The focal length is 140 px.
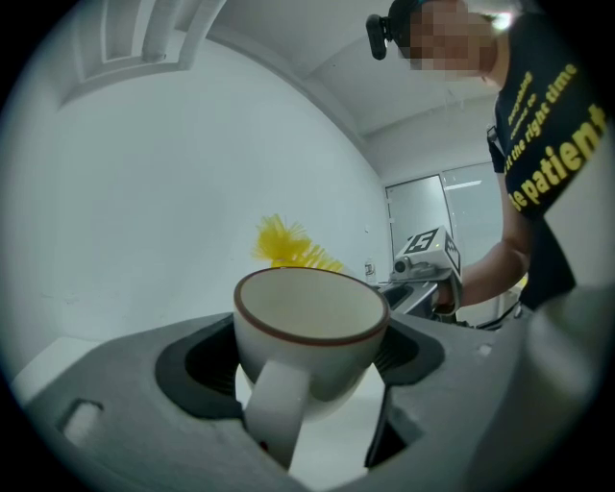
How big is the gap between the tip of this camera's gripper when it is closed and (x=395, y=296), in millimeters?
140

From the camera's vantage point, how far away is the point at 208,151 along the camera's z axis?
1.588 ft

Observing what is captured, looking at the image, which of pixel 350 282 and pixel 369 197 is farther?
pixel 369 197

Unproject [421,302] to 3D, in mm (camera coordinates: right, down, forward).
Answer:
(120, 61, 123)

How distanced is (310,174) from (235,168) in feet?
1.72

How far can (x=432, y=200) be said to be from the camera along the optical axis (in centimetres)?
172.9

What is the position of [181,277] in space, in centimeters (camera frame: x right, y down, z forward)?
(-43.3, 11.6, 40.4)

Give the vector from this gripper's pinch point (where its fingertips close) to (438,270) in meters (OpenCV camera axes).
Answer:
(0.165, -0.018, 0.040)

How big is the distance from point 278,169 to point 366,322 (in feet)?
2.74

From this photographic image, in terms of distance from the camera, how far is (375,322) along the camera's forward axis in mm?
75

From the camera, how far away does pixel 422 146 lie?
1749mm

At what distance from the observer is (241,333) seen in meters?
0.07

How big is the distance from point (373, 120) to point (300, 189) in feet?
8.17

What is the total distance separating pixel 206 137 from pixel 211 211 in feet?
1.14

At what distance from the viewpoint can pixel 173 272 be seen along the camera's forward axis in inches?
15.26

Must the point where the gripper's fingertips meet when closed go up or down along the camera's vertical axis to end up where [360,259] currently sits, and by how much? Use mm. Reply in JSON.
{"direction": "down", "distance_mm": 100}

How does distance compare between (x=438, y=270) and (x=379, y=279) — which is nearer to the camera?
(x=438, y=270)

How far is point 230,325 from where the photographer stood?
0.276ft

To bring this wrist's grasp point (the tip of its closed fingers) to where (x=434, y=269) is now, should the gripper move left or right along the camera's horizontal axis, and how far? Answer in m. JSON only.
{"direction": "right", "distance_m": 0.159}

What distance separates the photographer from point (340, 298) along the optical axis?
0.320 ft

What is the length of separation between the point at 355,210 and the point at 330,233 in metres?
0.52

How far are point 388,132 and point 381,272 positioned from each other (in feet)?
8.49

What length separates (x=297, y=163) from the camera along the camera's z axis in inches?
33.89

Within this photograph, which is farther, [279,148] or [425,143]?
[425,143]

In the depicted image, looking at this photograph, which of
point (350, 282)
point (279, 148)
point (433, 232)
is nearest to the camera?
point (350, 282)

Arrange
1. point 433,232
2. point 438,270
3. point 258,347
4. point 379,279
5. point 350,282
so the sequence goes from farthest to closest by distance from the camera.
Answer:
point 379,279 → point 433,232 → point 438,270 → point 350,282 → point 258,347

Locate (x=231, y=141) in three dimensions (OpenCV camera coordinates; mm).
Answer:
(-356, -484, 557)
